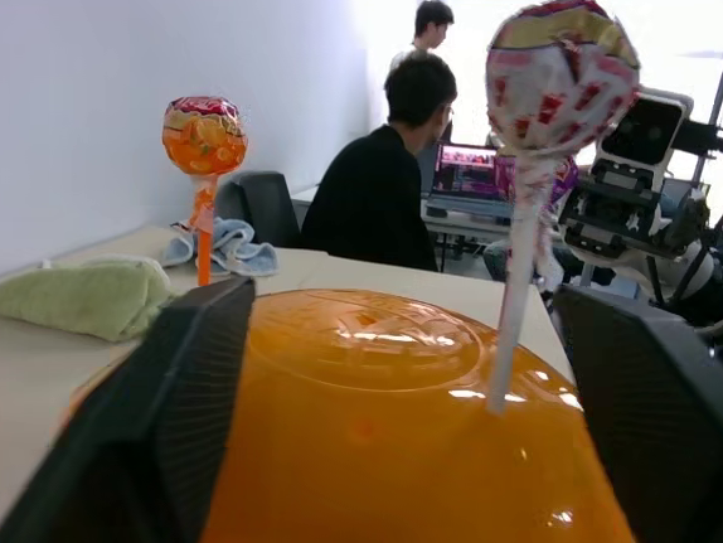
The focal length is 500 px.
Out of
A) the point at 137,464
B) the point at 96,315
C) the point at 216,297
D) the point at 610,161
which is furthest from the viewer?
the point at 96,315

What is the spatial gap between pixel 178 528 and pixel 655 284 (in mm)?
399

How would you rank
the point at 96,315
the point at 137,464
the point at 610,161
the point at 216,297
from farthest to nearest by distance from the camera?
the point at 96,315
the point at 610,161
the point at 216,297
the point at 137,464

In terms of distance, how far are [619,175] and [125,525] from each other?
324mm

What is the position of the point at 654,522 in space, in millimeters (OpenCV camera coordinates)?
(45, 38, 74)

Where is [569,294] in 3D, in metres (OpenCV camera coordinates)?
(0.041, 0.005, 0.098)

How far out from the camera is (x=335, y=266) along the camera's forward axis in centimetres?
89.0

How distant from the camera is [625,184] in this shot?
308 millimetres

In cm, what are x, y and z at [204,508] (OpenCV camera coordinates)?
(-2.5, 3.8, 7.9)

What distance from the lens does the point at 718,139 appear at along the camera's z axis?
0.957 ft

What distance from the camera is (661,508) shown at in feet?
0.238

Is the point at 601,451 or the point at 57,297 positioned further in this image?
the point at 57,297

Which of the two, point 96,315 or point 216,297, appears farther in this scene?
point 96,315

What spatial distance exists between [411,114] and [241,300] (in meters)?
1.107

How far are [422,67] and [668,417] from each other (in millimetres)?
1140

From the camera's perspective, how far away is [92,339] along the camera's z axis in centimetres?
52.1

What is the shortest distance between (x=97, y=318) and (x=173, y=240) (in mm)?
341

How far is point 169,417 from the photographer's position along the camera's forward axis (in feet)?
0.219

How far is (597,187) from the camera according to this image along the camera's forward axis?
31.6cm

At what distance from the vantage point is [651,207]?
1.020 ft

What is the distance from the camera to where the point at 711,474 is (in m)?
0.065

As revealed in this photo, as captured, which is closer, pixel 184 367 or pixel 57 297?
pixel 184 367

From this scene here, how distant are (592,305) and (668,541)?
38 millimetres
